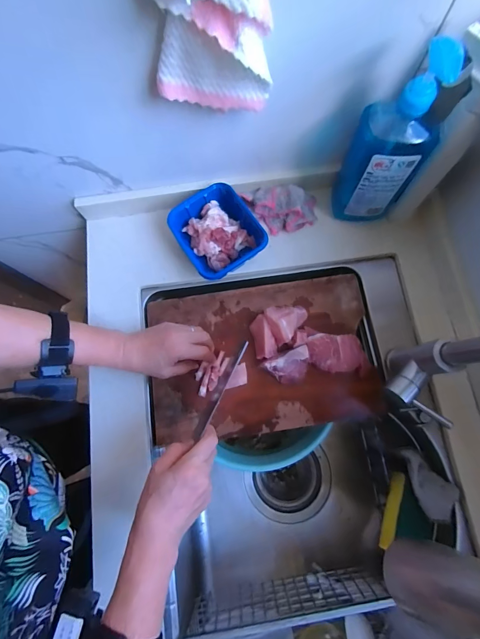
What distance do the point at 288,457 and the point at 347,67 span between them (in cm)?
58.7

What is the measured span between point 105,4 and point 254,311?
405 millimetres

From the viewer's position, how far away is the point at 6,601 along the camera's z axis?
0.745ft

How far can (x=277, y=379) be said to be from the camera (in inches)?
19.82

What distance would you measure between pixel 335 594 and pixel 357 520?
8.02 inches

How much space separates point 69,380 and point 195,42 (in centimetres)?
41.1

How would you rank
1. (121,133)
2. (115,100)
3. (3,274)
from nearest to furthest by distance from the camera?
(115,100) < (121,133) < (3,274)

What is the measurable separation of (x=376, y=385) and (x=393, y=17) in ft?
1.52

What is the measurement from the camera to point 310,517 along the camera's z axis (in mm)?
641

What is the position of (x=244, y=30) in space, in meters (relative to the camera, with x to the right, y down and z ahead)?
(0.004, -0.268, 0.290)

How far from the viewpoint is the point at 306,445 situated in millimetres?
566

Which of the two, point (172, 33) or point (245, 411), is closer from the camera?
point (172, 33)

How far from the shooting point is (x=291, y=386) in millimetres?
508

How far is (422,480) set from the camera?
1.546 feet

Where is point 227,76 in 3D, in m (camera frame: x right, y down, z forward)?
(-0.014, -0.272, 0.349)

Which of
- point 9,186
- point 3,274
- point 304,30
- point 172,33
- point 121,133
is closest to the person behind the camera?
point 172,33

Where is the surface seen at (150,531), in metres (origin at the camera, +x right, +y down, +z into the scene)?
(-0.093, 0.220, 0.323)

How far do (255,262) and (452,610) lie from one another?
46.1 centimetres

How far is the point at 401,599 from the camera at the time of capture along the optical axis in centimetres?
23.4

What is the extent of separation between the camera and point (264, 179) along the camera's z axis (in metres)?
0.54

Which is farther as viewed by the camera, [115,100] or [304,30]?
[115,100]

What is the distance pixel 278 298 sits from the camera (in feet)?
1.79

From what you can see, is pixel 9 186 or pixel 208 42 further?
pixel 9 186
